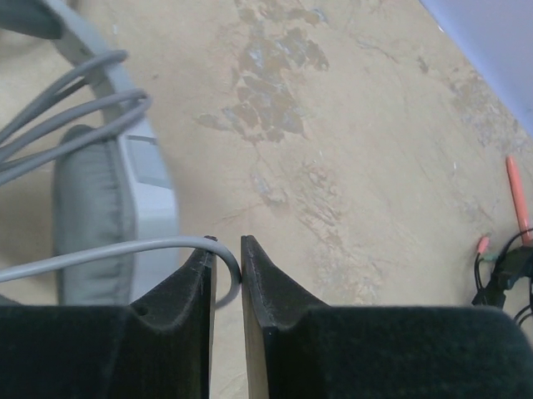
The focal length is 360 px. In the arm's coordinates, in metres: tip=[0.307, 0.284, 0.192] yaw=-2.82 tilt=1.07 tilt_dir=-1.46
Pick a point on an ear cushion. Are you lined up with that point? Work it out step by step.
Ear cushion: at (89, 212)
Where the gripper would land, going straight down: (157, 249)
Offset right in the image ≈ -0.054 m
Offset up in the image ≈ 0.011 m
Image right, in the arm's axes = (cos(yaw), sin(yaw)) = (cos(-2.82), sin(-2.82)) = (-0.949, -0.316)
Image up, in the arm's axes = (-sin(yaw), cos(yaw)) = (0.316, -0.949)
Move = offset right · image right + offset up · image up = -0.054 · (-0.949, -0.316) + 0.011 · (0.316, -0.949) = (0.055, 0.007) m
Target = tip + move = (0.307, 0.284) + (0.055, 0.007) = (0.362, 0.291) m
Length of the move = √(0.055² + 0.007²) = 0.055 m
Lined up (within 0.02 m)? 0.055 ≥ 0.02, so no
